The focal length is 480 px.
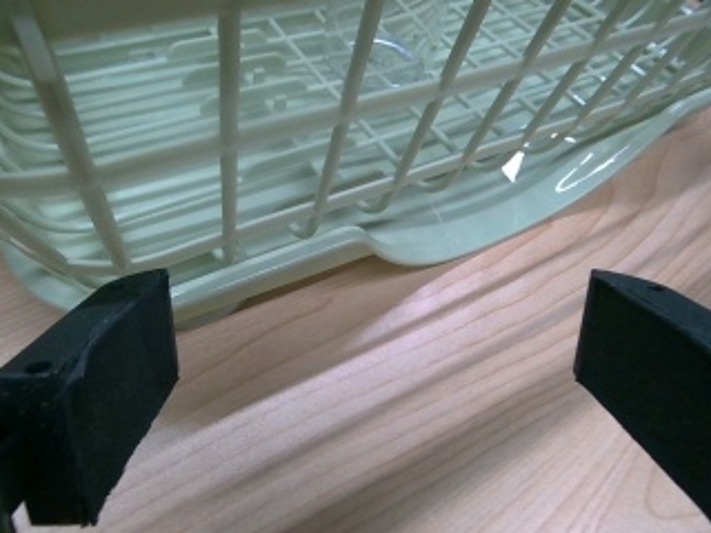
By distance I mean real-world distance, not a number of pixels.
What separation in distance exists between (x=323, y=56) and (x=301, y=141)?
68 millimetres

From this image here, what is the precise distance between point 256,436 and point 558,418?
11.7 centimetres

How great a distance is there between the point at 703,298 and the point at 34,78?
0.919ft

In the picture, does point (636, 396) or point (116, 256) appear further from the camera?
point (116, 256)

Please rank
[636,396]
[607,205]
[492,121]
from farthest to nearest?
1. [607,205]
2. [492,121]
3. [636,396]

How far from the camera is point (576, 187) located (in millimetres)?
262

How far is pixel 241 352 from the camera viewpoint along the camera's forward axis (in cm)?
18.8

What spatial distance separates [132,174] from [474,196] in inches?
7.45

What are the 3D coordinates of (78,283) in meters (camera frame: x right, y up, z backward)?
(-0.082, -0.005, -0.138)

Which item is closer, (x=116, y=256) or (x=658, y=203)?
(x=116, y=256)

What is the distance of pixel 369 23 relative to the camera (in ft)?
0.32

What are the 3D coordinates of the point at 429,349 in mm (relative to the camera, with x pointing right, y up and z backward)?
(31, -35, -203)

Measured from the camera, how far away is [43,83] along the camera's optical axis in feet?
0.23

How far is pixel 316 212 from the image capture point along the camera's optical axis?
0.506 feet

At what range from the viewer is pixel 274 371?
0.609 ft

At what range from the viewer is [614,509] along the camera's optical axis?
176mm

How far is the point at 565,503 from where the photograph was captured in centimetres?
17.5
